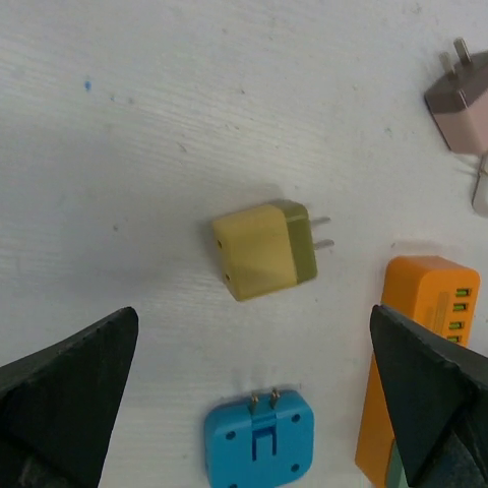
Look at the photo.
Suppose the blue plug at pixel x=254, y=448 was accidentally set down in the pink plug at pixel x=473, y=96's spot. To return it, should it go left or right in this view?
Left

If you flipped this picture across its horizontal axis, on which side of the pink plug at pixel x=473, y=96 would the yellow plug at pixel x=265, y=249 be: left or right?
Left

